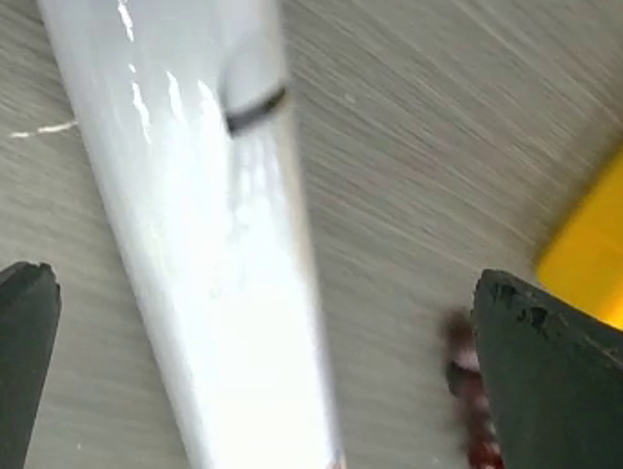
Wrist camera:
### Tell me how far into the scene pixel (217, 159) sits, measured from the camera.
Approximately 0.182 meters.

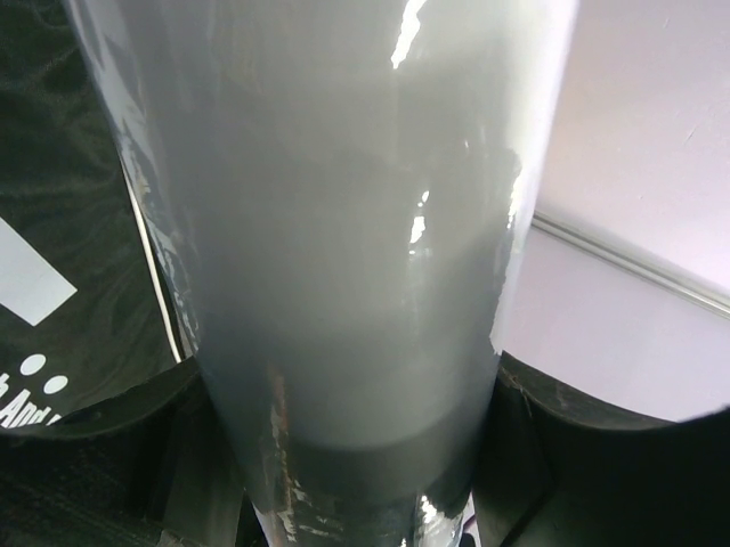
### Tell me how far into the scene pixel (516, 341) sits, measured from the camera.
Approximately 0.932 meters.

